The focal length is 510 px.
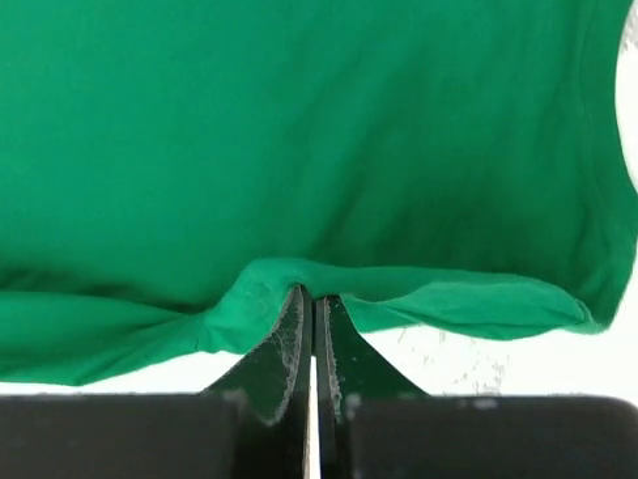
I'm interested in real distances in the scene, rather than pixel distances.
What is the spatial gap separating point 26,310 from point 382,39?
31.3cm

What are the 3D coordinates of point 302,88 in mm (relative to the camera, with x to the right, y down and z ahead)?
(-11, -98, 330)

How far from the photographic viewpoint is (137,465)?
3.1 centimetres

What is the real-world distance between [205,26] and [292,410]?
0.33m

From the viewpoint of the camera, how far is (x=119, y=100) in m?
0.36

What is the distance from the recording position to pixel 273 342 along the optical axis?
10.2cm

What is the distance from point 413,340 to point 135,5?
297 mm

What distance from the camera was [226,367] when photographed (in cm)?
37.1

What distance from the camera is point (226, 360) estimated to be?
369 millimetres

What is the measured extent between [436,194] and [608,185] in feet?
0.32

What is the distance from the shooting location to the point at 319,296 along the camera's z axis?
0.14 metres

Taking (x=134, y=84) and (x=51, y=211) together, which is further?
(x=51, y=211)

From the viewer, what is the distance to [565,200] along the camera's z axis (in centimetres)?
29.8

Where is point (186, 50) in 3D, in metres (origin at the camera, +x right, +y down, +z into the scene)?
(-0.091, -0.129, 0.346)

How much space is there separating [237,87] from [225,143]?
3.8cm

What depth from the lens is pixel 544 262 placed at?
0.31 meters

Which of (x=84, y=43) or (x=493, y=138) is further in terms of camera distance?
(x=84, y=43)

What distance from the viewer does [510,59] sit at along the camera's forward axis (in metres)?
0.30

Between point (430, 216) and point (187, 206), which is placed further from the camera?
point (187, 206)

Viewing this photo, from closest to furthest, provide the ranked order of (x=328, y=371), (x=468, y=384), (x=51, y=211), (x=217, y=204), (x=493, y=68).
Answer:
(x=328, y=371) < (x=493, y=68) < (x=468, y=384) < (x=217, y=204) < (x=51, y=211)

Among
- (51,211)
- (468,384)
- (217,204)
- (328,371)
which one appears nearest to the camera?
(328,371)

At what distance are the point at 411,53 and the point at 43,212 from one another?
0.964 feet

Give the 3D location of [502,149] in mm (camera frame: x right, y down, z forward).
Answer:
(110, -54, 304)
